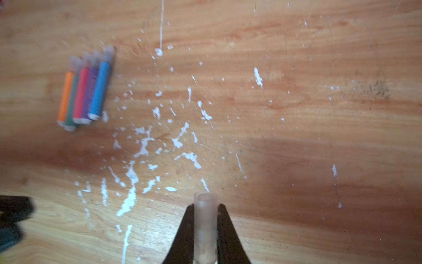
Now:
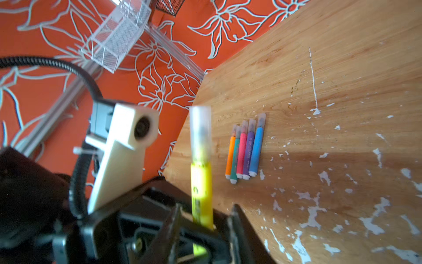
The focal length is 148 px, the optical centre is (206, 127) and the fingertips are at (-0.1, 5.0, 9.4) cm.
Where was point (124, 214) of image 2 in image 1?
out of view
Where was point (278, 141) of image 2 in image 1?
[124, 79]
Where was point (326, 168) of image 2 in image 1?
[158, 105]
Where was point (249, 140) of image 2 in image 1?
[92, 77]
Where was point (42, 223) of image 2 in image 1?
out of view
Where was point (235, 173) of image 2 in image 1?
[71, 118]
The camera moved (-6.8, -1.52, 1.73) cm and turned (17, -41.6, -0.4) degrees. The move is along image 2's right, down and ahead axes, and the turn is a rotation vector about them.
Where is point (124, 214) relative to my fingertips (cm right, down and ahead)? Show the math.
Same point in image 1: out of view, so can't triangulate
Depth by eye ≈ 10.3 cm
Right of the camera ≈ -5.7 cm
Down from the camera ≈ 5.7 cm
Offset = (right, down, depth) - fingertips = (-5.7, 5.7, 10.3) - (-0.1, 5.0, 9.4) = (-5.6, 0.7, 0.9) cm
If I closed now, would that point be between the fingertips? no
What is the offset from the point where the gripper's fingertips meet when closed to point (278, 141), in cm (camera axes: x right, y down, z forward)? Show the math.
Same point in image 1: (124, 79)
Lens distortion: small
Corrected for the turn = (124, 79) rotated by (-17, 41.6, 0.4) degrees = (241, 129)
Shift in x = 241 - 278 = -37 px
Pixels from centre = 241 - 206 = 35 px
Depth = (focal length · move right - pixels from centre · move ahead) / shift = (148 · (-6.8) - 35 · 1.73) / (-37) = (-1006.4 - 60.55) / (-37) = -1066.95 / (-37) = 28.8 cm
Right of the camera ≈ 14.2 cm
Down from the camera ≈ 2.5 cm
Offset = (right, down, depth) - fingertips = (14.2, 2.5, 28.8) - (-0.1, 5.0, 9.4) = (14.3, -2.5, 19.4) cm
If I closed now, would that point be between the fingertips? no
